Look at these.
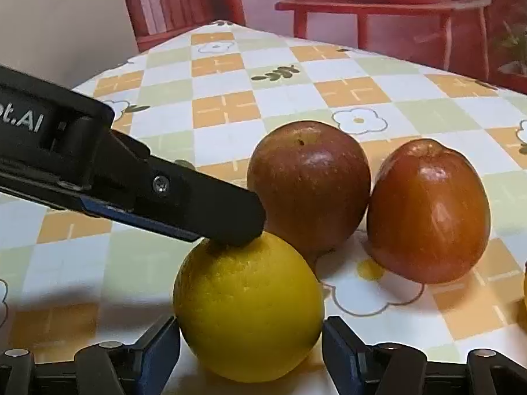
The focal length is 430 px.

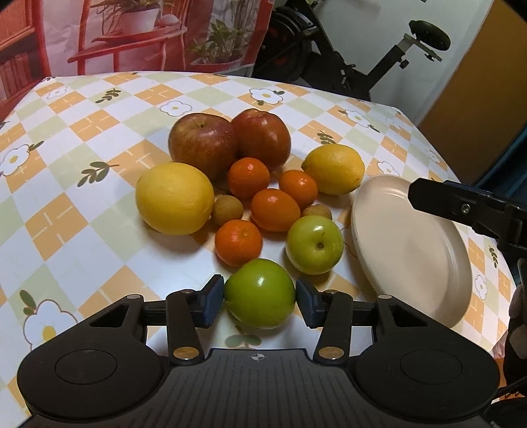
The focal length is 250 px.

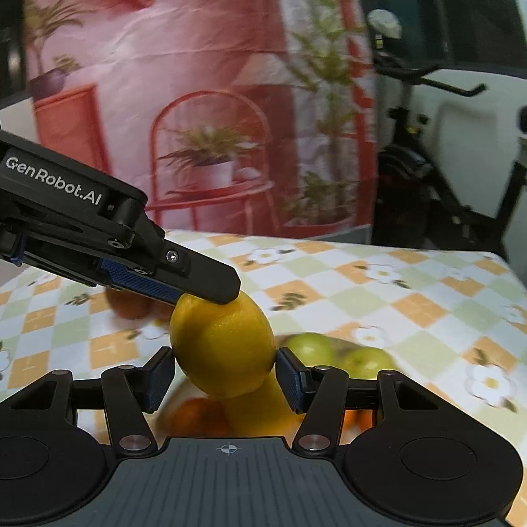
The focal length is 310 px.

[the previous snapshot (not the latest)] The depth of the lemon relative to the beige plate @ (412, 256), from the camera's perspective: closer.
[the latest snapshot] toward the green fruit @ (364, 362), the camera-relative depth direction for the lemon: farther
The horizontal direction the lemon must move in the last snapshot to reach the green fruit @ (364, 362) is right.
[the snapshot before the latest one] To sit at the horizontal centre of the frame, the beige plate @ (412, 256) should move left.
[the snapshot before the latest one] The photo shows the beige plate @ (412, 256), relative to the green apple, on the right.
